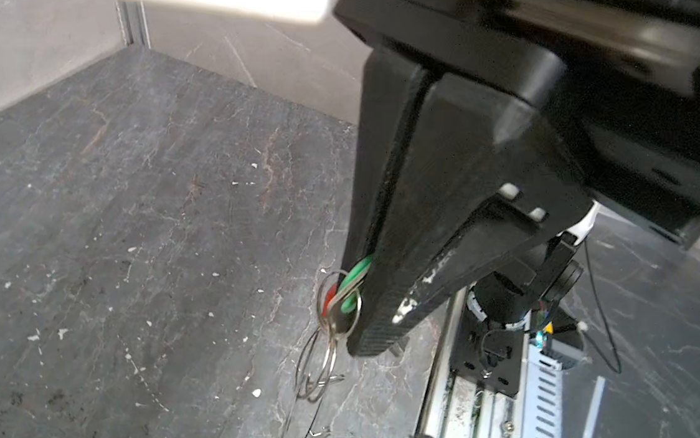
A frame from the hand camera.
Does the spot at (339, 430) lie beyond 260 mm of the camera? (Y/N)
Y
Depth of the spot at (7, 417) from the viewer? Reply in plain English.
It's about 348 mm away.
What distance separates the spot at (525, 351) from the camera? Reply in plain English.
Estimated at 471 mm.
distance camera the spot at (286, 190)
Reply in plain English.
I'd estimate 593 mm.
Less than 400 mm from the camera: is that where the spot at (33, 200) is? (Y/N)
N
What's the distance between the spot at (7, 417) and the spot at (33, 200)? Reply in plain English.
It's about 266 mm.
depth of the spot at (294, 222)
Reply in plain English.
That's 553 mm.
